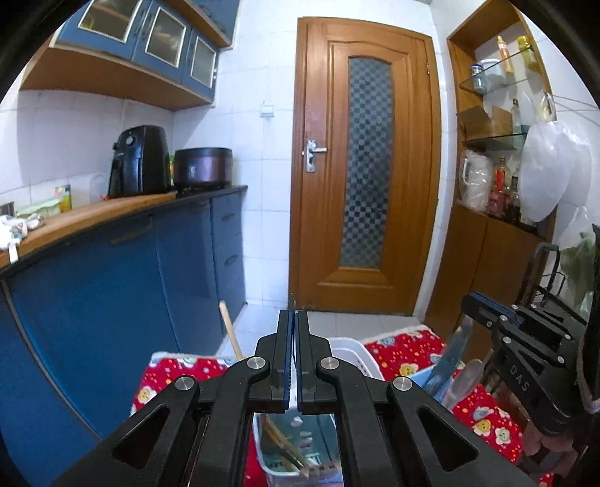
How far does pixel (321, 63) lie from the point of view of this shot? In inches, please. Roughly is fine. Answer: 38 in
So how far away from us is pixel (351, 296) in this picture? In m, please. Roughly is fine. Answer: 1.43 m
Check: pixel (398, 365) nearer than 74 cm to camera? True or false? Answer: true
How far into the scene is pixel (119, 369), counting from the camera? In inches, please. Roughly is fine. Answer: 16 in
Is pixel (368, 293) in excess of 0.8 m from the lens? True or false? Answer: true
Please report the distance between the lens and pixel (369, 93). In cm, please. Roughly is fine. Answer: 101 cm
